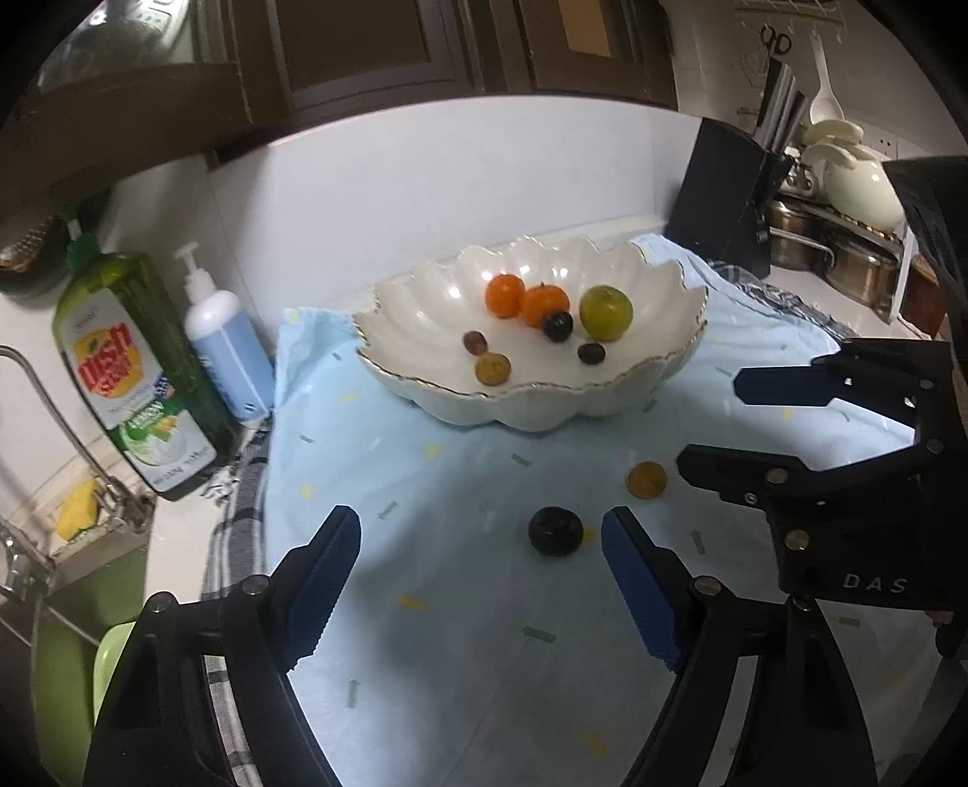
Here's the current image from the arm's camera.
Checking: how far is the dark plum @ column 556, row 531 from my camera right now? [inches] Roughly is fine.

about 7 inches

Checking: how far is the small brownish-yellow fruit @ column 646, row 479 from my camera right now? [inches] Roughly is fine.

about 7 inches

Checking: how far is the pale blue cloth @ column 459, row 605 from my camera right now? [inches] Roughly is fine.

about 7 inches

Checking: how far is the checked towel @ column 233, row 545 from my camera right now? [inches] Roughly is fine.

about 8 inches

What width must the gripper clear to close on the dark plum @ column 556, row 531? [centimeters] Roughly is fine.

about 3 centimeters

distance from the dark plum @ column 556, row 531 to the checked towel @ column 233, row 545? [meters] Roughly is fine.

about 0.21 meters

